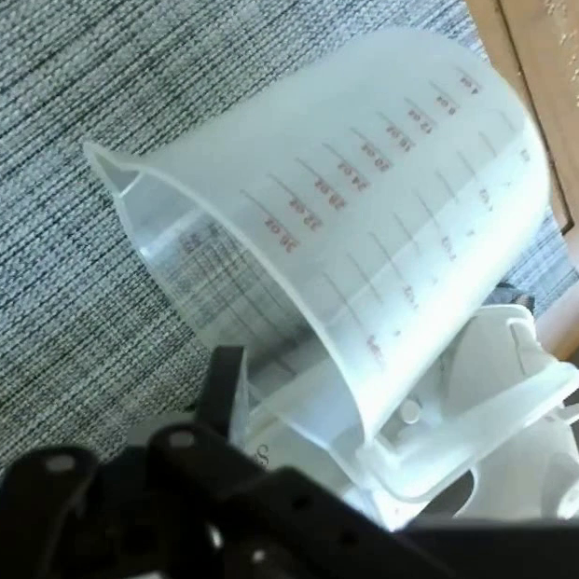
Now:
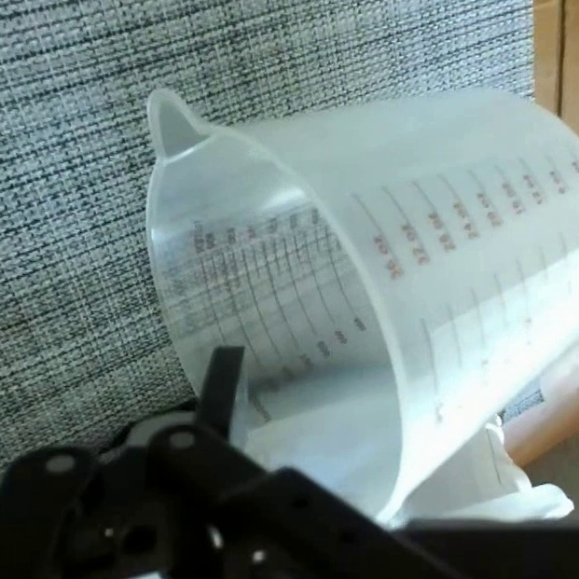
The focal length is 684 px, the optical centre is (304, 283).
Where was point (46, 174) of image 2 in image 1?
[38, 234]
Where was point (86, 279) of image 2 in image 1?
[103, 305]
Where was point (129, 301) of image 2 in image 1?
[146, 311]
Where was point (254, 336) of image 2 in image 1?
[266, 307]
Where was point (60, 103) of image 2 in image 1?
[27, 173]
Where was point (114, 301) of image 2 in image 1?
[133, 315]
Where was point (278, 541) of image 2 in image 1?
on the gripper
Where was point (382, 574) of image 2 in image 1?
on the gripper
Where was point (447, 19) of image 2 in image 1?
out of view
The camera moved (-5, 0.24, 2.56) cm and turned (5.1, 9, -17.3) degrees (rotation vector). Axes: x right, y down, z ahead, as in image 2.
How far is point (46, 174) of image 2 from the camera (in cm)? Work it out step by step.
In image 1: (38, 234)
Lens distortion: small
Corrected for the turn = (38, 234) rotated by (-5.1, -9, 17.3) degrees = (-70, 194)
Parallax in x = -70 - 46 = -116 px
Pixels from centre = -70 - 304 = -374 px
Depth = (focal length * move right - pixels from centre * move ahead) / parallax = (684 * (-5) - (-374) * 2.56) / (-116) = (-3420 - (-957.44)) / (-116) = -2462.56 / (-116) = 21.2 cm
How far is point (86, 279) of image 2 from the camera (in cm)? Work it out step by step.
In image 1: (103, 305)
Lens distortion: small
Corrected for the turn = (103, 305) rotated by (-5.1, -9, 17.3) degrees = (-26, 287)
Parallax in x = -26 - 86 = -112 px
Pixels from centre = -26 - 304 = -330 px
Depth = (focal length * move right - pixels from centre * move ahead) / parallax = (684 * (-5) - (-330) * 2.56) / (-112) = (-3420 - (-844.8)) / (-112) = -2575.2 / (-112) = 23.0 cm
